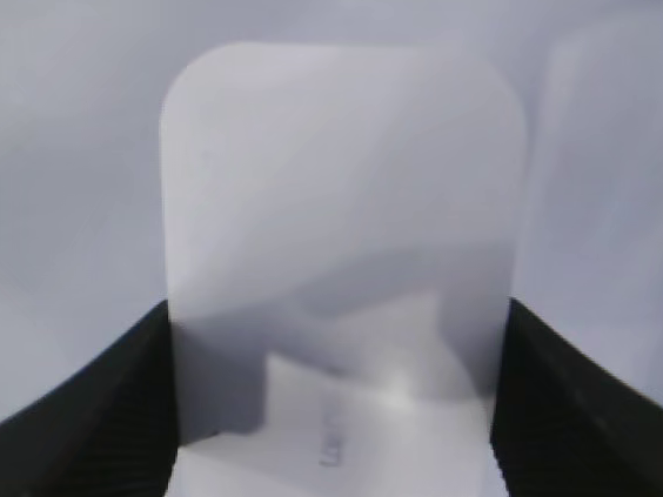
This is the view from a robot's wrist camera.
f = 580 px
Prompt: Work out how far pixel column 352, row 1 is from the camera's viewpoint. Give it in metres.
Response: 0.211 m

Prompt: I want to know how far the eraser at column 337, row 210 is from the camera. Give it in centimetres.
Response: 9.7 cm

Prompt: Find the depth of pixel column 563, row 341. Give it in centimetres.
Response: 9.9 cm

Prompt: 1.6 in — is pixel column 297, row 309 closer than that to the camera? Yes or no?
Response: No

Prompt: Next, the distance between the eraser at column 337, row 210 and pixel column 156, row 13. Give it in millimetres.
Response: 149 mm

